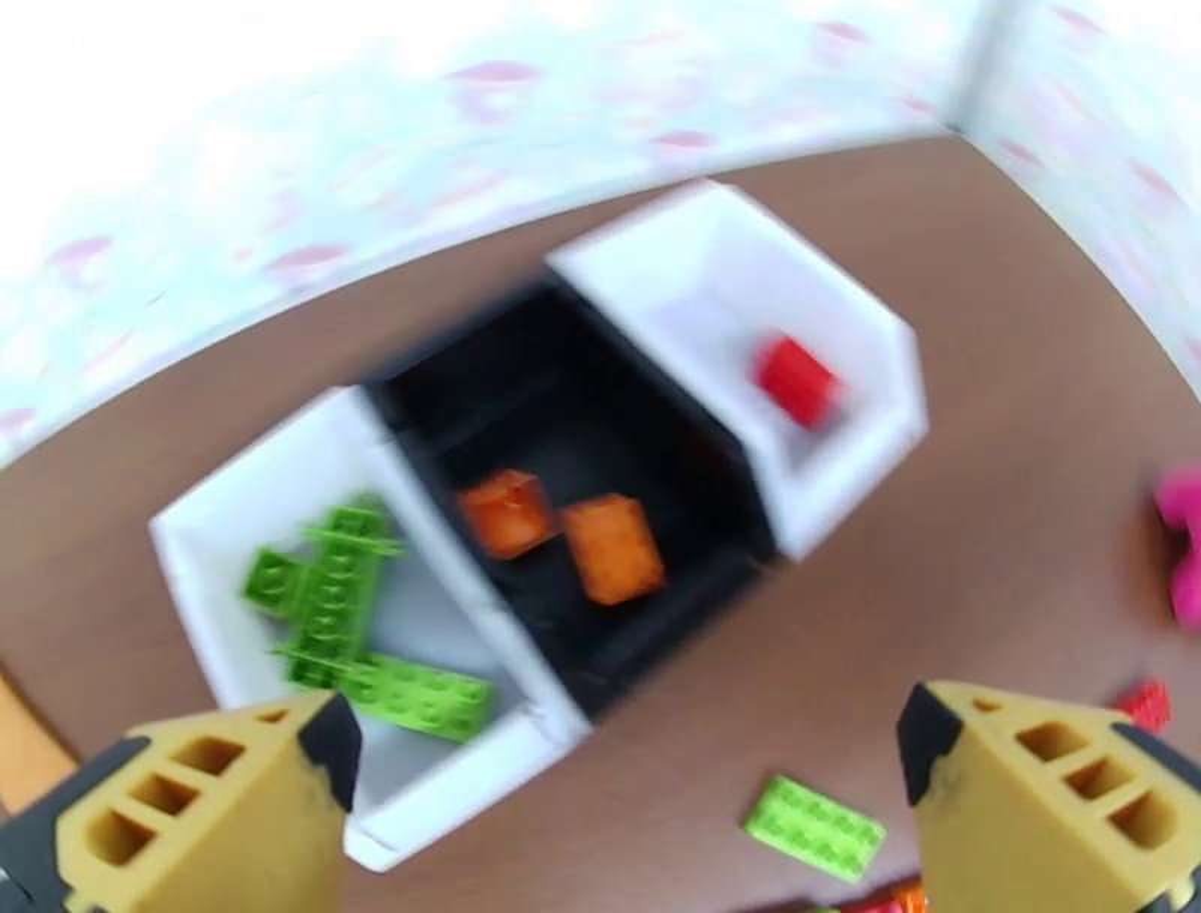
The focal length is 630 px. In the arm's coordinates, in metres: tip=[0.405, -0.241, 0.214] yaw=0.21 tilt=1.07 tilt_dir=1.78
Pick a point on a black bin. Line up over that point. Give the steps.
Black bin: pixel (451, 389)
Going straight down, the gripper lands at: (615, 787)
Gap right in the image: about -0.082 m
Gap up in the image: about 0.182 m
Image right, in the arm's axes = (cos(yaw), sin(yaw)) = (cos(0.21), sin(0.21)) = (0.978, 0.208)
Image up, in the arm's axes = (-sin(yaw), cos(yaw)) = (-0.208, 0.978)
Move = gap right * image right + gap up * image up = -0.082 * (0.978, 0.208) + 0.182 * (-0.208, 0.978) = (-0.118, 0.161) m
Target = tip + move = (0.405, -0.241) + (-0.118, 0.161) = (0.287, -0.080) m
Distance to move = sqrt((-0.118)^2 + 0.161^2) = 0.200 m
Lined up already (within 0.02 m)? 0.200 >= 0.02, so no
